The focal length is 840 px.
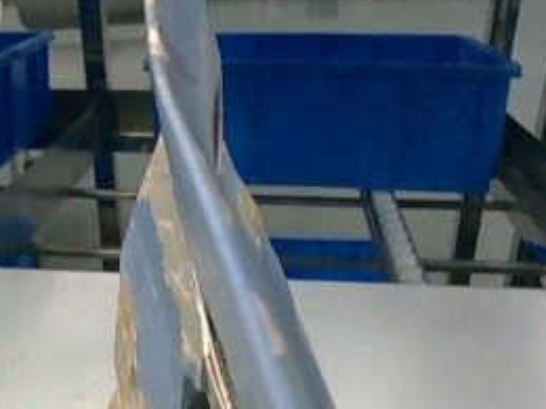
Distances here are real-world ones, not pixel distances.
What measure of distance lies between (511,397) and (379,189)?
53.1 centimetres

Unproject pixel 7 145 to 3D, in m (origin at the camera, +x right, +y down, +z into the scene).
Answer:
(-0.373, -0.083, 1.153)

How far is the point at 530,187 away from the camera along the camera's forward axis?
1.130 metres

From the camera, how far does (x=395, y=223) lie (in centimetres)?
101.3

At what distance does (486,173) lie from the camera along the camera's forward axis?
1102 millimetres

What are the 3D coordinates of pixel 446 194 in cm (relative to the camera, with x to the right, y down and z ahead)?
(24.0, -1.4, 123.8)

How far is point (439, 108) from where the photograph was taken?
3.519 ft

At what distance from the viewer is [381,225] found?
1016mm

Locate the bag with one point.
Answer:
[190,187]

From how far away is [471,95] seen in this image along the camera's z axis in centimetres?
106.8

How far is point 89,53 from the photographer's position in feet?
4.278

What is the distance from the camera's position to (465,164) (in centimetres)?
110.1
